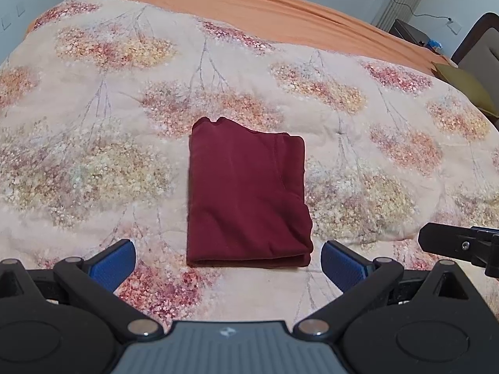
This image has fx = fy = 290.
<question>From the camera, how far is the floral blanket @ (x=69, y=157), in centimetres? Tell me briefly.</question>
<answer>That's 39.7 cm.</answer>
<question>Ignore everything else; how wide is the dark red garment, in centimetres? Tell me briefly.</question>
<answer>Probably around 18.7 cm.</answer>
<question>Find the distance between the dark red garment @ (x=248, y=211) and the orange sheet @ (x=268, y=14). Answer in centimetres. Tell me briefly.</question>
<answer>Somewhere around 98.4 cm.</answer>
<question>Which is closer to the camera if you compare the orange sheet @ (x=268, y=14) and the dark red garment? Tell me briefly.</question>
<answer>The dark red garment.</answer>
